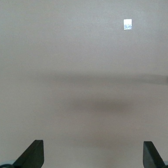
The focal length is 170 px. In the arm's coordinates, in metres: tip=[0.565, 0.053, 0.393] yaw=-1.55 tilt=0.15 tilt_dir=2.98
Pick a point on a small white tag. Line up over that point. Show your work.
Small white tag: pixel (127, 24)
Where the gripper would land: (104, 70)
Gap right in the image ≈ 0.075 m
Gap up in the image ≈ 0.141 m
Image right, in the arm's axes = (cos(yaw), sin(yaw)) = (cos(-1.55), sin(-1.55)) = (0.021, -1.000)
Image up, in the arm's axes = (-sin(yaw), cos(yaw)) = (1.000, 0.021)
Move = gap right × image right + gap up × image up = 0.075 × (0.021, -1.000) + 0.141 × (1.000, 0.021) = (0.143, -0.072) m
New position = tip + move = (0.565, 0.053) + (0.143, -0.072) = (0.708, -0.019) m
Length of the move = √(0.143² + (-0.072)²) = 0.160 m
Lined up already (within 0.02 m)? 0.160 ≥ 0.02, so no
